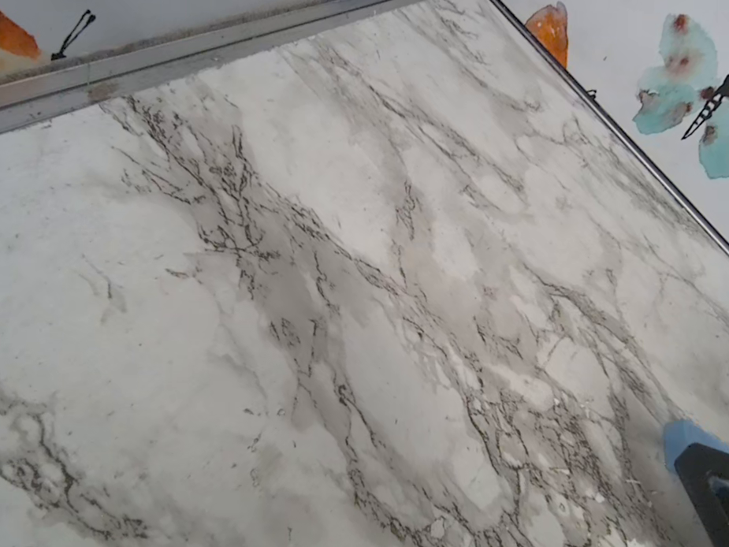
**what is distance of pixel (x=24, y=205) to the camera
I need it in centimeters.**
Somewhere near 23.5 centimeters.

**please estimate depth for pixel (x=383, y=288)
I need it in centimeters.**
Around 28.8 centimeters.

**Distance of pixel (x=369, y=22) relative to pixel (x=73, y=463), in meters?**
Close to 0.343 meters.

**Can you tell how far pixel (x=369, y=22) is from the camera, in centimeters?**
The depth is 41.4 centimeters.

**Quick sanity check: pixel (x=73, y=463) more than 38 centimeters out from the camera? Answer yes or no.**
no

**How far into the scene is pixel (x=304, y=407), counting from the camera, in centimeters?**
Roughly 23.6 centimeters from the viewpoint.

